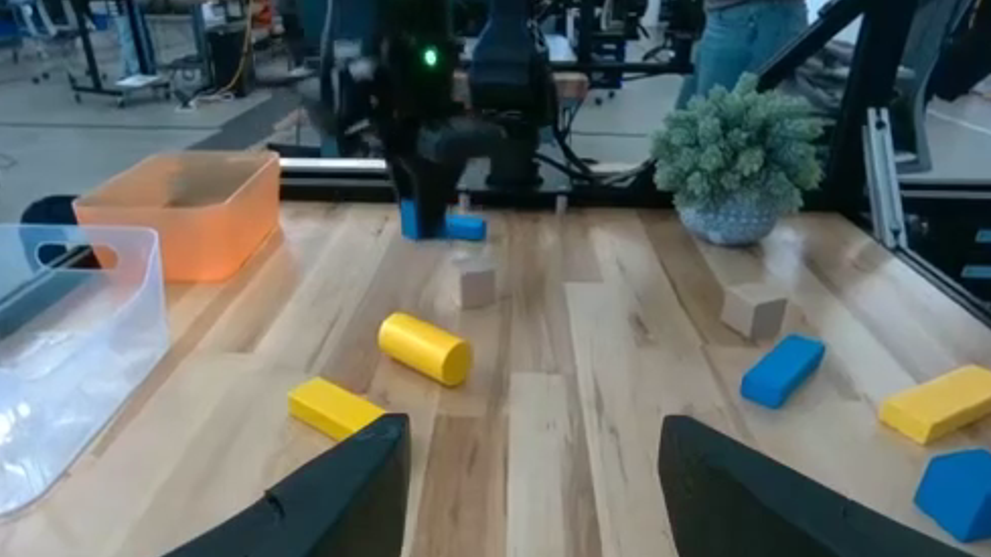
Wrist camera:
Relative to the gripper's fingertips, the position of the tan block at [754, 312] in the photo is higher.
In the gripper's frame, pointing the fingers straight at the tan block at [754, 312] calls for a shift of 18.0cm to the right and 9.0cm down.
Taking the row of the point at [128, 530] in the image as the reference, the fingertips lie above it.
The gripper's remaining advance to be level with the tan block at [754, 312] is 34.9cm.
